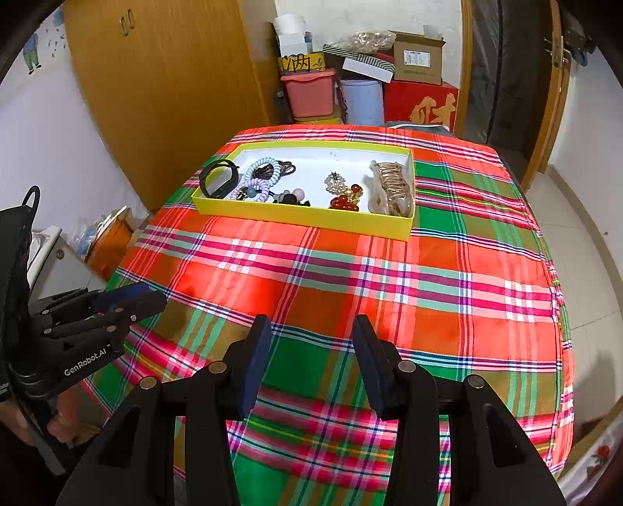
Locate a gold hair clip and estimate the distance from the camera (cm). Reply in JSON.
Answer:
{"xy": [336, 182], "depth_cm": 30.4}

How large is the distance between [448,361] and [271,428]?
0.149 metres

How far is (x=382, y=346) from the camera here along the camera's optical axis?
90 millimetres

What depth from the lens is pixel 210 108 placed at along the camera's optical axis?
2.167 feet

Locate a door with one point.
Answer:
(518, 78)

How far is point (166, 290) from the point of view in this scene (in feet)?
0.793

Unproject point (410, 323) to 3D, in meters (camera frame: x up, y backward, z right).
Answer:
(-0.052, -0.185, 0.085)

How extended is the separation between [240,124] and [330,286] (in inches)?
30.21

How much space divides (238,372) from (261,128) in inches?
21.21

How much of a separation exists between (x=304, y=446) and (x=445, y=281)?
7.41 inches

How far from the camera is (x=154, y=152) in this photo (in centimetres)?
79.4

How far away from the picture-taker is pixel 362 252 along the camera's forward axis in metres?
0.235

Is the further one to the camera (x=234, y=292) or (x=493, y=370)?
(x=234, y=292)

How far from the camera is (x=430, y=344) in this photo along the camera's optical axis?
171mm

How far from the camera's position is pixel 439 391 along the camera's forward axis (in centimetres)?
6.5

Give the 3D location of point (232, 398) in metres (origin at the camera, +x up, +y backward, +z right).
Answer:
(-0.044, -0.065, -0.025)

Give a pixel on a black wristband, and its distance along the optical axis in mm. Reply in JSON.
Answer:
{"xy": [218, 178], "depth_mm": 336}

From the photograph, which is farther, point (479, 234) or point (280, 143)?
point (280, 143)

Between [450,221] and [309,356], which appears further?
[450,221]

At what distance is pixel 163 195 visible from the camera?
1.011 metres

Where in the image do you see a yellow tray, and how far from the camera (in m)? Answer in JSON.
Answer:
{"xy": [296, 213], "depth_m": 0.254}
